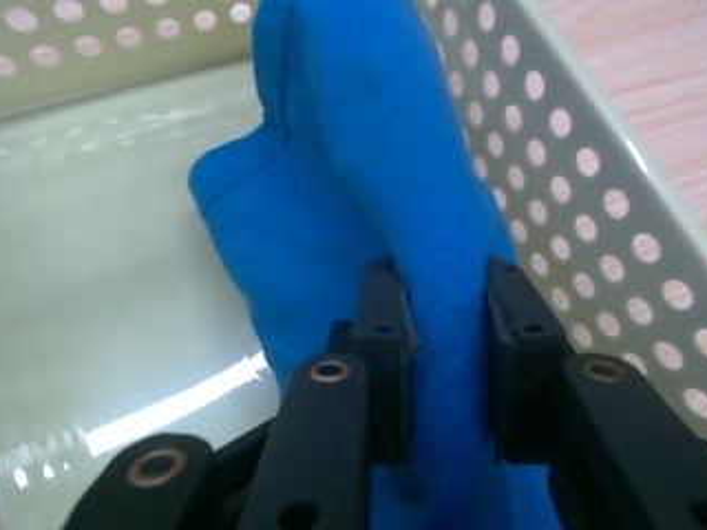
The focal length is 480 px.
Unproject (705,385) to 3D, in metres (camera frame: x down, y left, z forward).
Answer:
(0.034, -0.099, 0.126)

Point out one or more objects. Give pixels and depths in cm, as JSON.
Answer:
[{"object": "blue cloth", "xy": [387, 188], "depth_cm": 9.7}]

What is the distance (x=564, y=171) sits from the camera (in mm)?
147

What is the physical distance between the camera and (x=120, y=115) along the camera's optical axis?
0.205 m

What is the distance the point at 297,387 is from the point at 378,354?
1.5cm

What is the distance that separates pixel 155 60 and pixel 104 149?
43 millimetres

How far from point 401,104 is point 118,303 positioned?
0.433 ft

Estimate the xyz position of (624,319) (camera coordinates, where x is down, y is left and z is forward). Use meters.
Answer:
(0.017, -0.086, 0.146)

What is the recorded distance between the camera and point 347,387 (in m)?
0.068

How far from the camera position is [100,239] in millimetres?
186

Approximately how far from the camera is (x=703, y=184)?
225 millimetres

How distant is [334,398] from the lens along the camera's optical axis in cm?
6.5

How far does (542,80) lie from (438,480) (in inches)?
4.67

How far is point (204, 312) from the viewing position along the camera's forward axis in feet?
0.589

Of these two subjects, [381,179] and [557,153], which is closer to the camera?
[381,179]

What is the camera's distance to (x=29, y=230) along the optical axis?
0.185 metres

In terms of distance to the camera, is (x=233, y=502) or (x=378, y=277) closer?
(x=233, y=502)

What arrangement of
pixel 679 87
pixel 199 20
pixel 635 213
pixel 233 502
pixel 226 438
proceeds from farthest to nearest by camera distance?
1. pixel 679 87
2. pixel 199 20
3. pixel 226 438
4. pixel 635 213
5. pixel 233 502
